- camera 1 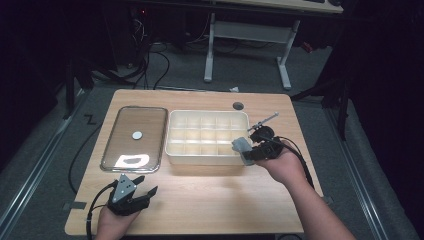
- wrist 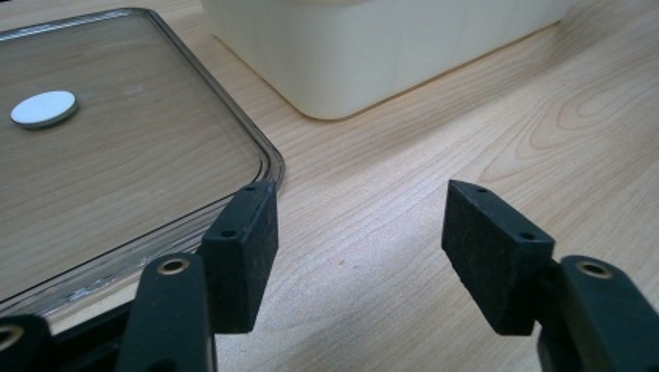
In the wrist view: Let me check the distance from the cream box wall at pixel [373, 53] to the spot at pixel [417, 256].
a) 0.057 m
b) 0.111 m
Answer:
b
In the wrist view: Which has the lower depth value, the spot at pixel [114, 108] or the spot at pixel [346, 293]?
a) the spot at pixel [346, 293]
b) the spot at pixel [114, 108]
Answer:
a
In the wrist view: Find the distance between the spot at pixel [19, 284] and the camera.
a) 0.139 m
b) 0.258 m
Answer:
a
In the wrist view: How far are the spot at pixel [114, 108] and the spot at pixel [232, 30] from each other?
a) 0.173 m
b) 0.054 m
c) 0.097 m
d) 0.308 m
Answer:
c
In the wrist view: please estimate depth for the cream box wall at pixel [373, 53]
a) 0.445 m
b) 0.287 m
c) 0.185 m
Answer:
c
